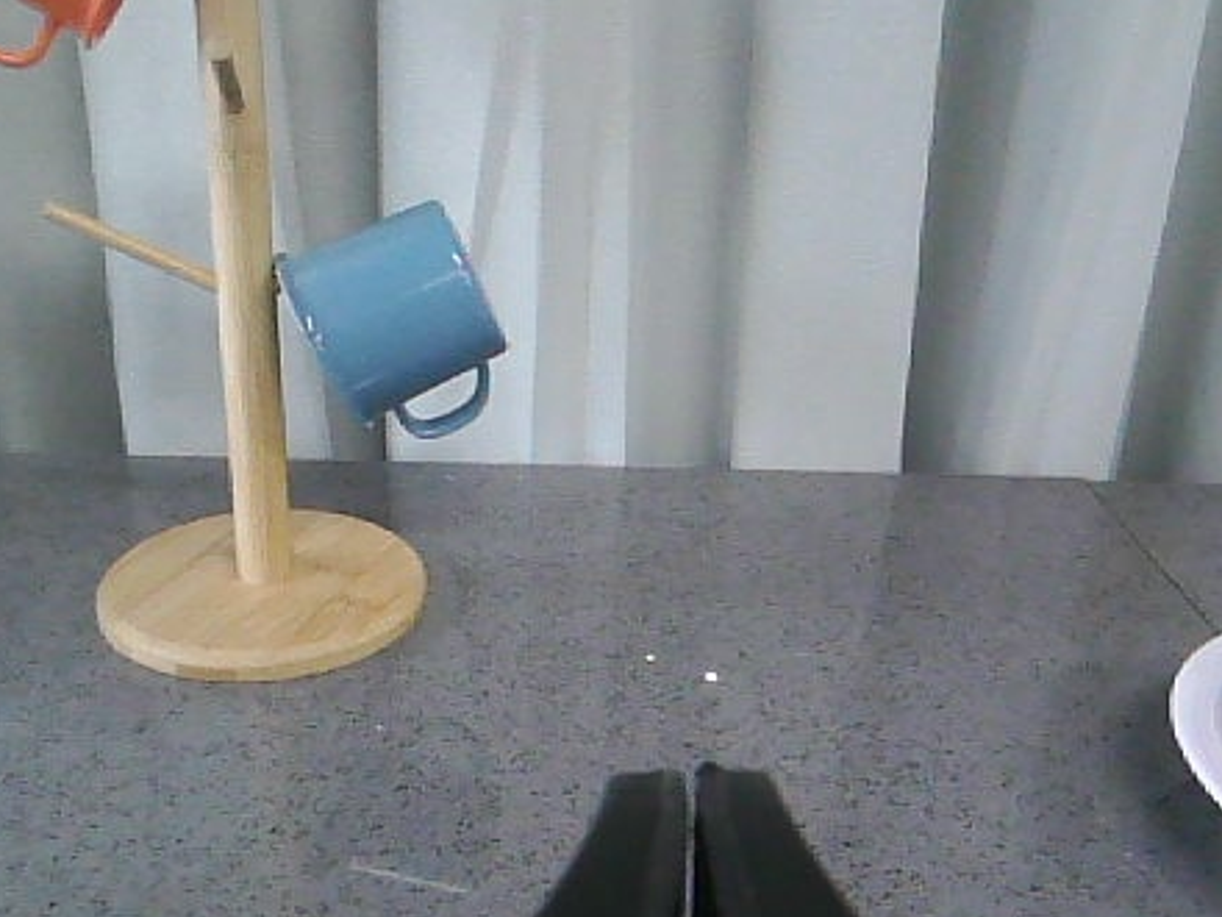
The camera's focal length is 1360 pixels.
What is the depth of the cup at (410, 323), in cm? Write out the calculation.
Real size ≈ 6.4 cm
Edge pixels: (324, 362), (481, 292)
Size in pixels = √((481 − 324)² + (362 − 292)²) = 172 px
Distance from the camera = focal length × real size ÷ size in pixels = 1360 × 6.4 ÷ 172 = 50.6 cm
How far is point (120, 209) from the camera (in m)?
0.664
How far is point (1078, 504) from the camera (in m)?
0.746
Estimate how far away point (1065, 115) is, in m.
0.679
